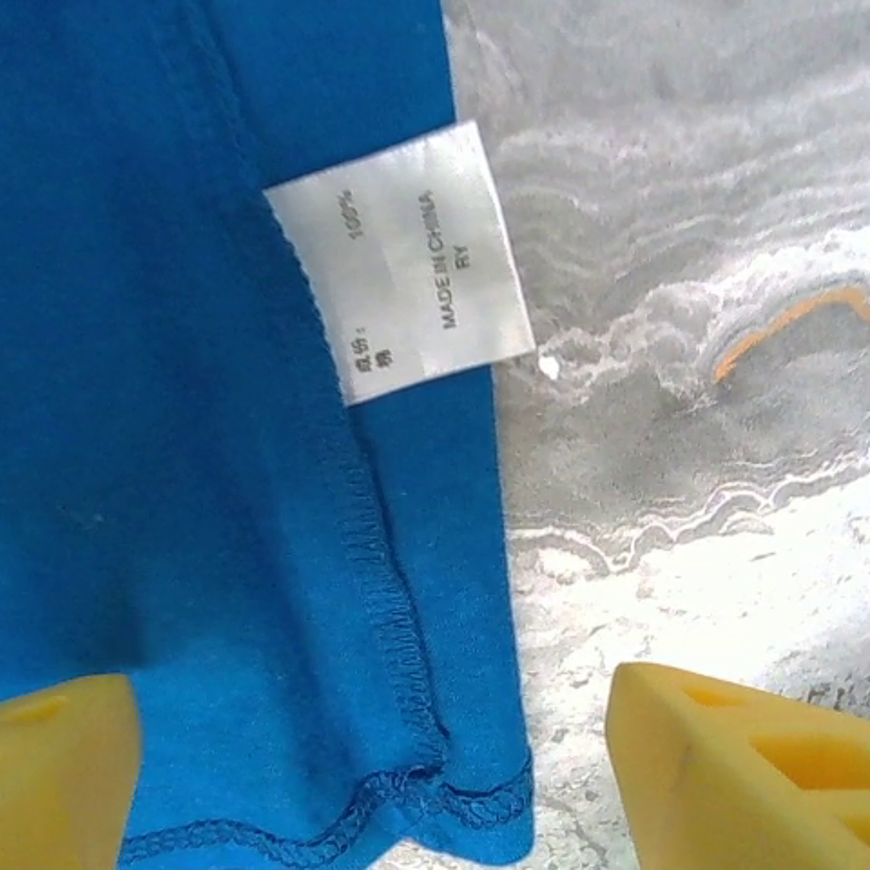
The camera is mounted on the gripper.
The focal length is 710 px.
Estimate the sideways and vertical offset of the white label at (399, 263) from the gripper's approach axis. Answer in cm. right: 0.4 / up: 5.1
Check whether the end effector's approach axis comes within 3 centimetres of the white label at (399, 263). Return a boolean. false
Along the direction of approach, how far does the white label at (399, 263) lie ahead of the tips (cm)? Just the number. 3.1
